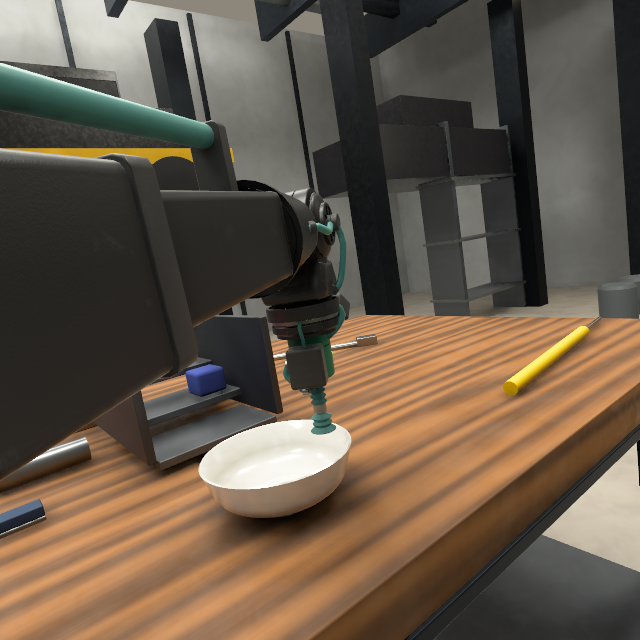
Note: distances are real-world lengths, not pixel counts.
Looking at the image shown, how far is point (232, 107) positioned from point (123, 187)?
7573 mm

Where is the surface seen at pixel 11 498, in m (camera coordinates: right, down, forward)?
(-0.401, 0.232, 0.619)

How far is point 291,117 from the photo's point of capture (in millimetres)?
7607

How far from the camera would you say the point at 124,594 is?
1.288 ft

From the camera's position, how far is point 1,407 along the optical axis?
106mm

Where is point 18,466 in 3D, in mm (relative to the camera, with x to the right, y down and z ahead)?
(-70, 34, 110)

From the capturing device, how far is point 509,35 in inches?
213.03

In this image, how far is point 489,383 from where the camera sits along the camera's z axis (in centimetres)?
76.1

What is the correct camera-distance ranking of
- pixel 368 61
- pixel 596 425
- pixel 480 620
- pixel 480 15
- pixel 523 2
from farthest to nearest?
1. pixel 480 15
2. pixel 523 2
3. pixel 368 61
4. pixel 480 620
5. pixel 596 425

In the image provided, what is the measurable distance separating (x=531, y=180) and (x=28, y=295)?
6.31 m

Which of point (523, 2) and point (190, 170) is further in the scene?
point (523, 2)

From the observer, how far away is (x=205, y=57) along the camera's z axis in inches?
263.83

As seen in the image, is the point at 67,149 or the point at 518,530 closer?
the point at 518,530

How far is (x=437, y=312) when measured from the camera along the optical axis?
18.087 feet

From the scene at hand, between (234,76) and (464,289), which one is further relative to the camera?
(234,76)

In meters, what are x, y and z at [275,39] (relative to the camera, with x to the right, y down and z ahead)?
(-0.692, -4.364, 7.399)

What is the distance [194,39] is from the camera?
6.55 meters

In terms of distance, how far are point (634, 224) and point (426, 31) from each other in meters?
5.02

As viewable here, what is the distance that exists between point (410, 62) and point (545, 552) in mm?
8746

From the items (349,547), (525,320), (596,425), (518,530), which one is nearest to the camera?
(349,547)

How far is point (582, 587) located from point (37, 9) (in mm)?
7149

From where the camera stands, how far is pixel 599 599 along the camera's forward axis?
1.01 meters

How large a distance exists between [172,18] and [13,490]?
7353 mm
